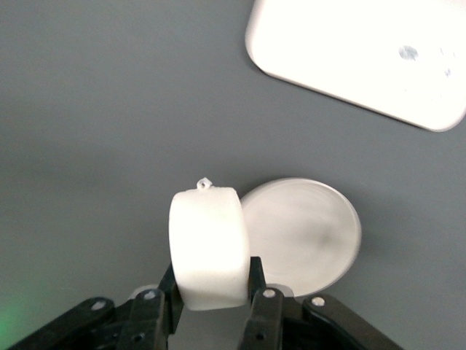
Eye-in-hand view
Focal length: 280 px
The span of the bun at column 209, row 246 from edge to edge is 3.8 centimetres.
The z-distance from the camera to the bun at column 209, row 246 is 13.3 centimetres.
